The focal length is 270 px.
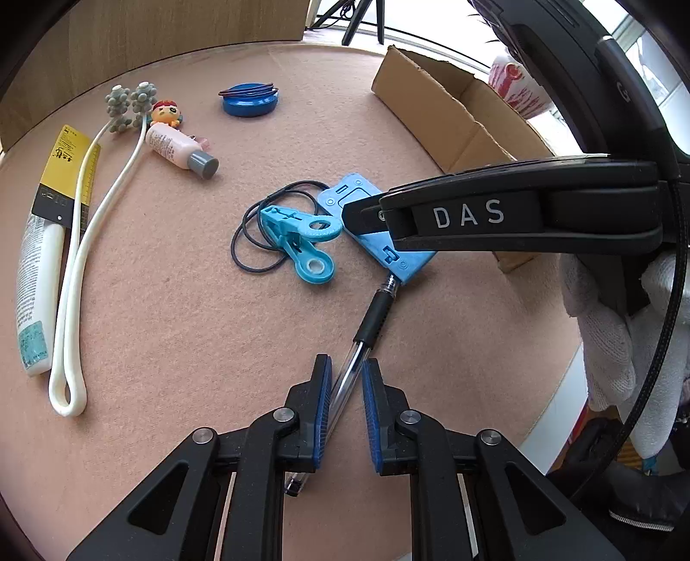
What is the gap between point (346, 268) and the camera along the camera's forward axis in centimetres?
14.9

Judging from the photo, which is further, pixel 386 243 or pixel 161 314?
pixel 386 243

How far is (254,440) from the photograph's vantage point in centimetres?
6.4

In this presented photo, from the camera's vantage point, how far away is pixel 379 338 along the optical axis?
0.457ft

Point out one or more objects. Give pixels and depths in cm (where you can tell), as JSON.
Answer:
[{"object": "white looped massager", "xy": [81, 267]}, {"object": "clear ballpoint pen", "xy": [372, 319]}, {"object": "blue phone stand", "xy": [405, 258], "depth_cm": 14.8}, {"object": "white tube", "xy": [36, 280]}]

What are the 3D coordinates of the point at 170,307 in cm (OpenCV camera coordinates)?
(-8.8, 0.7, 11.3)

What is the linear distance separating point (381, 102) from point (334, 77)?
0.07m

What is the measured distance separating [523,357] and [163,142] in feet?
0.99

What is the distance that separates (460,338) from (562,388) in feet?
0.45

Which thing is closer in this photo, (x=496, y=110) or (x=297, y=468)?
(x=297, y=468)

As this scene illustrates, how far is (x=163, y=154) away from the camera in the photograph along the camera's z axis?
0.430 feet

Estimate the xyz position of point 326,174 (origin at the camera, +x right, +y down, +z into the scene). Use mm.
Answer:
(-14, -82, 170)

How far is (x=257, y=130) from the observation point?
170 mm

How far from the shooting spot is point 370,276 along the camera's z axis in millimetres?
151

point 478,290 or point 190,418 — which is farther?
point 478,290

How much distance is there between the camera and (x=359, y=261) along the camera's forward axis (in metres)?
0.15

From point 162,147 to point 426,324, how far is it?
0.686 feet

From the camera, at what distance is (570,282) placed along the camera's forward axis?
7.5 centimetres
